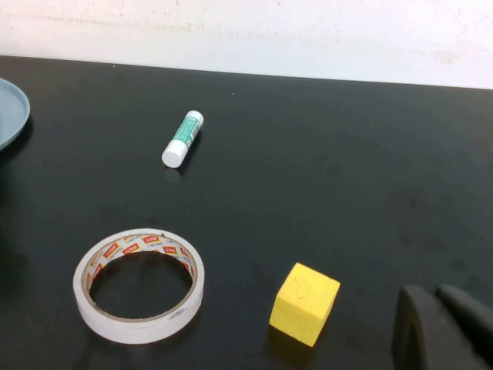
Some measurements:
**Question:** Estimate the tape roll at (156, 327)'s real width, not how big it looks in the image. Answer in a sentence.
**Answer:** Side to side, the width of the tape roll at (156, 327) is about 9.2cm.

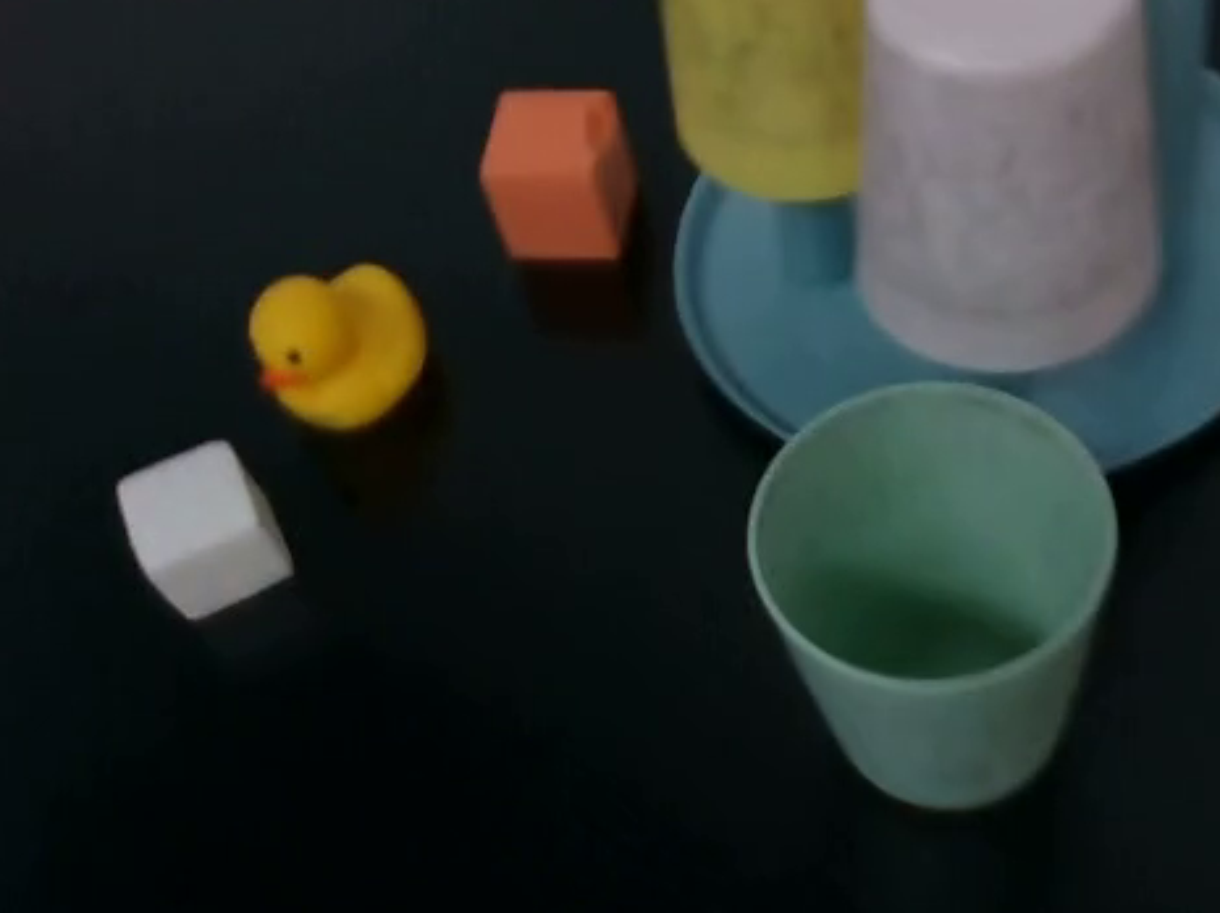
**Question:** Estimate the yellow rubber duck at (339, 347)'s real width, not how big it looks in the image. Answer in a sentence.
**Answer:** Side to side, the width of the yellow rubber duck at (339, 347) is about 5.0cm.

